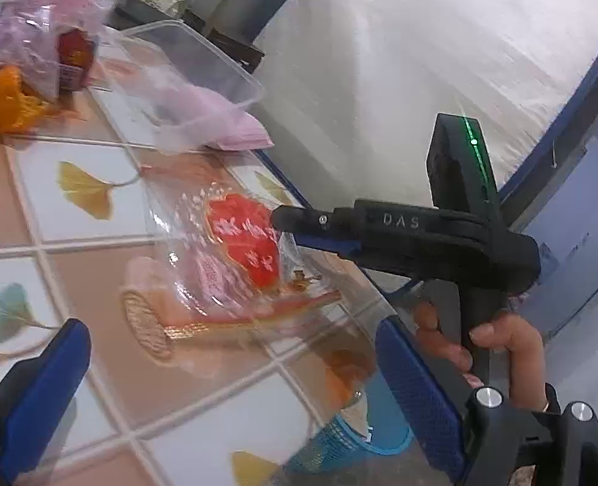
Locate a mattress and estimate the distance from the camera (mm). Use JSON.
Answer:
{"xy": [448, 44], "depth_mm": 1393}

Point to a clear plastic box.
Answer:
(185, 63)

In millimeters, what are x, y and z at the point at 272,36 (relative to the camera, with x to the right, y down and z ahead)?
(-107, -1096, 1790)

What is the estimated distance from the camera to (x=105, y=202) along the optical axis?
20.4 centimetres

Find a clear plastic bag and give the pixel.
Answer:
(234, 252)

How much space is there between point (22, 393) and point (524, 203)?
8.834 ft

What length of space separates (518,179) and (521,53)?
0.54 meters

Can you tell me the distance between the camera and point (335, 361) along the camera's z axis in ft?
0.78

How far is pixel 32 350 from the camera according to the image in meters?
0.12

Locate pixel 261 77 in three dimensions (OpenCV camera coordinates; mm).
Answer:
(-178, -866, 1827)

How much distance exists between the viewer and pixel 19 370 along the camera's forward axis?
0.07m

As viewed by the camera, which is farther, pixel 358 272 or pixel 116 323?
pixel 358 272

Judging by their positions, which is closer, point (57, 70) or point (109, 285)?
point (109, 285)

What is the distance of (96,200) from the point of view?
0.657ft

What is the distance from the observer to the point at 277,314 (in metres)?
0.23

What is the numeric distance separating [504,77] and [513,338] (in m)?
1.50

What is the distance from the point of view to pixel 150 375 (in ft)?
0.48

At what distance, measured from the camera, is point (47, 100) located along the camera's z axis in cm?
20.5

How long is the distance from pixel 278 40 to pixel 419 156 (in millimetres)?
973
